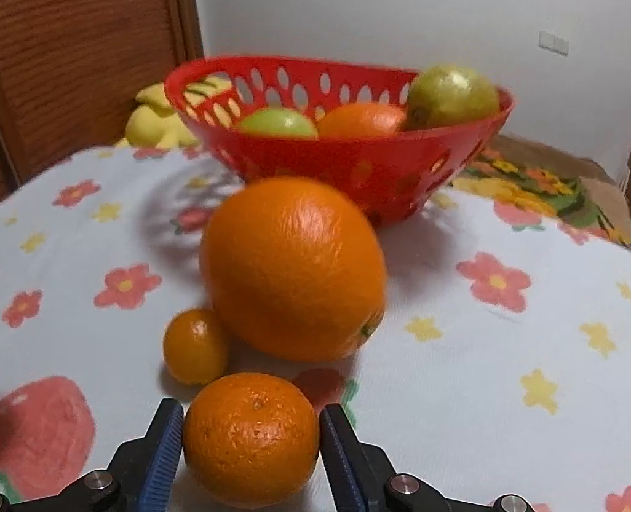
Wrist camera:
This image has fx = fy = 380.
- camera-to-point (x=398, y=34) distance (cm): 170.0
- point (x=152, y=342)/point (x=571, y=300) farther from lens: point (x=571, y=300)
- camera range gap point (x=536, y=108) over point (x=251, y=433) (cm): 158.0
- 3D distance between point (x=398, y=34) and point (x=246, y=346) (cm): 200.3
